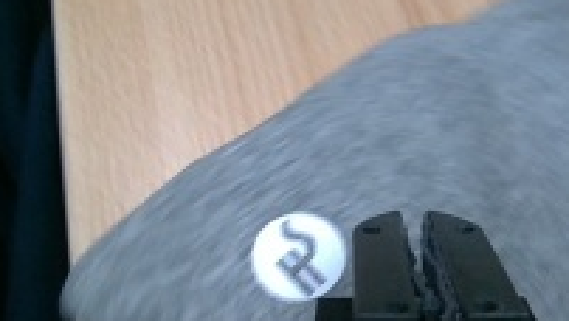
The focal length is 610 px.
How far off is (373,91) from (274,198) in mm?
33

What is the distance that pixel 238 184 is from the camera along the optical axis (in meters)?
0.128

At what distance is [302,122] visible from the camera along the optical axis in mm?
134

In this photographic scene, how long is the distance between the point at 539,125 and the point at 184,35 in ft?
0.279

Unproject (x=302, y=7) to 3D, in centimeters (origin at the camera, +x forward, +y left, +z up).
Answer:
(15.3, -0.5, 3.7)

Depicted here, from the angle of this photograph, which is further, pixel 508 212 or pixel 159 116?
pixel 159 116

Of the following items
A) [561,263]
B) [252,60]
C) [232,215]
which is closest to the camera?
[561,263]

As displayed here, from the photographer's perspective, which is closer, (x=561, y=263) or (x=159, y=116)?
(x=561, y=263)

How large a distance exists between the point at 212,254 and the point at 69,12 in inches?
3.16

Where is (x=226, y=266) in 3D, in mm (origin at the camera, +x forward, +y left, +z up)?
(117, 11, -20)

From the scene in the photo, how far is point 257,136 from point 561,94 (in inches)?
2.61

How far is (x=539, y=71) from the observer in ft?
0.435

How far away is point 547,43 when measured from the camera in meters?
0.136

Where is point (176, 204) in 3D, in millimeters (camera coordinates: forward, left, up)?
(127, 21, -9)

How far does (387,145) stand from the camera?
12.0 cm

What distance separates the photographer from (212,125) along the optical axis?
140mm

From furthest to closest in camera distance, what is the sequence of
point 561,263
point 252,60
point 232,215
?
point 252,60 → point 232,215 → point 561,263

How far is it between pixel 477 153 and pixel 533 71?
31mm

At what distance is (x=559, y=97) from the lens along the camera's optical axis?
0.128 meters

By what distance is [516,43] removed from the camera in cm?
13.8

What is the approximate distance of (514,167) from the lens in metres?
0.116

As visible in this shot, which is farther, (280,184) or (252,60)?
(252,60)

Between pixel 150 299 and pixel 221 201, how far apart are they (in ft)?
0.077
